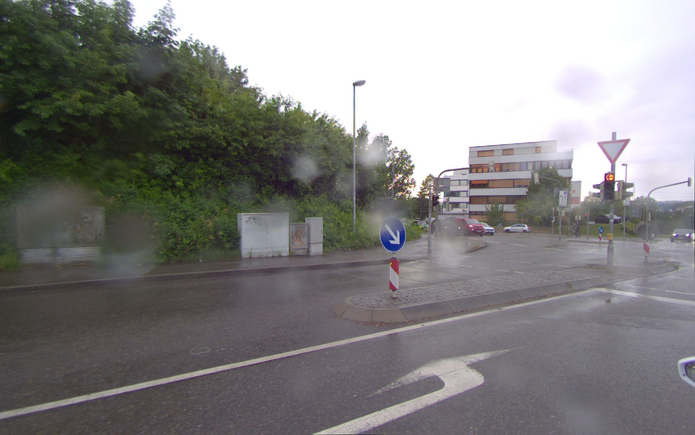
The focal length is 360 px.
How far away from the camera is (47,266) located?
984 centimetres

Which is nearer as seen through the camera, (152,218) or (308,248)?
(152,218)

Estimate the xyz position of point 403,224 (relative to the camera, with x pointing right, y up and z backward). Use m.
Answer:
(0.89, -0.07, -5.96)

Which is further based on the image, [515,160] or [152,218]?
[515,160]

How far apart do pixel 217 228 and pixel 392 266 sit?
812 centimetres

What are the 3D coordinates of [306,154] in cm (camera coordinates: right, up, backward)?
(-219, 315, -1796)

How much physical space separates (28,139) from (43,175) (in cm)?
115

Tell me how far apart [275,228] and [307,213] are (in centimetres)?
385

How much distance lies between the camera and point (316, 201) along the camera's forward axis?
19481mm

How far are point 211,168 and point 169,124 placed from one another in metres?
2.50

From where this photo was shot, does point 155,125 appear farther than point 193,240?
Yes

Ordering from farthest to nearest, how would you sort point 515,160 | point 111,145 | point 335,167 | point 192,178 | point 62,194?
point 515,160 → point 335,167 → point 192,178 → point 111,145 → point 62,194

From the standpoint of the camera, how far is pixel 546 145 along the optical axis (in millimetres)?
68705

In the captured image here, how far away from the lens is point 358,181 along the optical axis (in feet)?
83.6

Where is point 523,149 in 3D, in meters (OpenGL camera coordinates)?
(34.41, 13.35, -70.64)

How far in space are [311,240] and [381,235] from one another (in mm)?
8174

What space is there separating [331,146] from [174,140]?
31.9 ft

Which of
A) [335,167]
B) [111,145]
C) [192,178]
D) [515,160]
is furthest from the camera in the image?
[515,160]

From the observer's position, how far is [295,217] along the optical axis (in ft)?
55.0

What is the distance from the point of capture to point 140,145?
13.6 m

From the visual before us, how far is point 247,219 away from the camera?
1261 centimetres

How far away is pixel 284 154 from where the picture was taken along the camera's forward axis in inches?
671

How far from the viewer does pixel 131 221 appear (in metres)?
10.8
